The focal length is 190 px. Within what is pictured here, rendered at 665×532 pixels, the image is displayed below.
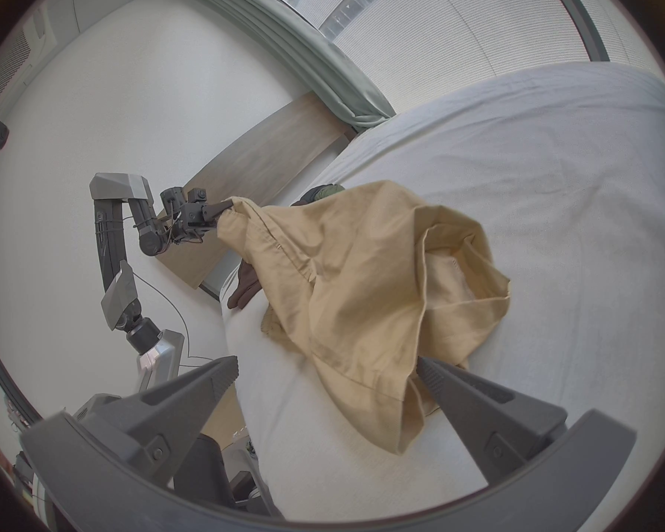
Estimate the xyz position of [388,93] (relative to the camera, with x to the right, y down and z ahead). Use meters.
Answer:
(0.374, -1.124, 0.964)

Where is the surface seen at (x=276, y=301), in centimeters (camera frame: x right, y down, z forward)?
(-6.9, 4.3, 22.8)

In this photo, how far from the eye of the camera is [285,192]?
1.09 metres

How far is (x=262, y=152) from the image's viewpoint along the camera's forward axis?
0.96 metres

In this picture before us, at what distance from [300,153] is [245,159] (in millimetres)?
342

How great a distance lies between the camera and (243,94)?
34.94 inches

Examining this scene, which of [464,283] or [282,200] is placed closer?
[464,283]

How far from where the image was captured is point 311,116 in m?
1.08

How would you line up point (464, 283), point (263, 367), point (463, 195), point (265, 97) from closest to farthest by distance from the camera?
point (464, 283)
point (463, 195)
point (263, 367)
point (265, 97)

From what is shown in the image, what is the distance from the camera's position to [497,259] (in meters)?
0.16

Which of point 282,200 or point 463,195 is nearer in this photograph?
point 463,195

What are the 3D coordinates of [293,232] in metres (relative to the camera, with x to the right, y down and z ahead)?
(-0.057, -0.050, 0.276)

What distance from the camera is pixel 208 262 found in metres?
0.87

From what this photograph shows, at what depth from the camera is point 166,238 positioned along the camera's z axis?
1.115 feet

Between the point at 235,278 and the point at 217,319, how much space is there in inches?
15.56

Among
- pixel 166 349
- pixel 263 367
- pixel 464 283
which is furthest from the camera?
pixel 166 349

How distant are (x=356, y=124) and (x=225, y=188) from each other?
93.7cm

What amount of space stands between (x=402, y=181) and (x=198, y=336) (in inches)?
49.24

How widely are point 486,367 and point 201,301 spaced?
119.9 cm

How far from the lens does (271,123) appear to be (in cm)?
96.5

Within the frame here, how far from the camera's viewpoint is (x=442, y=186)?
28.3 cm

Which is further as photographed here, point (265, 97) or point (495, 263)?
point (265, 97)

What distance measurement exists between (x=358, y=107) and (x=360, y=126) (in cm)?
16.6
